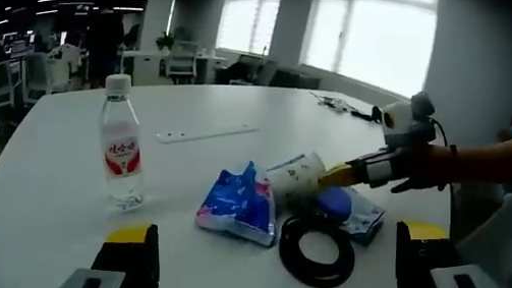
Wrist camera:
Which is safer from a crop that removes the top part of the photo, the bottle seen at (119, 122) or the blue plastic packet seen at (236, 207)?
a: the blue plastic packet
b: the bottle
a
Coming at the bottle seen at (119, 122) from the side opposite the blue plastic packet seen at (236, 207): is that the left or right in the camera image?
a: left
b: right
a
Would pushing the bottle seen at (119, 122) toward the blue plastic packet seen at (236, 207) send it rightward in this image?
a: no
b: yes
b
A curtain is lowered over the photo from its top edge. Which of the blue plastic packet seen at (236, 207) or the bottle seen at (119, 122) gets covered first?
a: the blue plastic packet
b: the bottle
b
